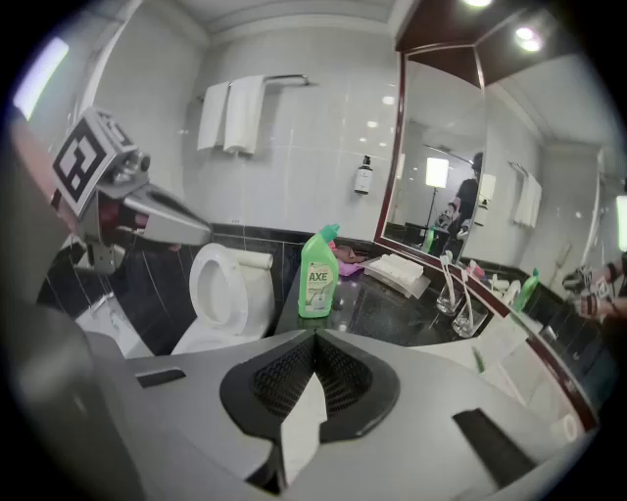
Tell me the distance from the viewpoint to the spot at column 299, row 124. 21.5 in
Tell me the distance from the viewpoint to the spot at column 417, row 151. 19.6 in
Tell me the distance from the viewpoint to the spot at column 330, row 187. 25.5 in
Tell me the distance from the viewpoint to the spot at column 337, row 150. 22.8 in
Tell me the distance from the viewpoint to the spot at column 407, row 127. 18.8 in
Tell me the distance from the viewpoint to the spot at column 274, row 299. 36.7 in
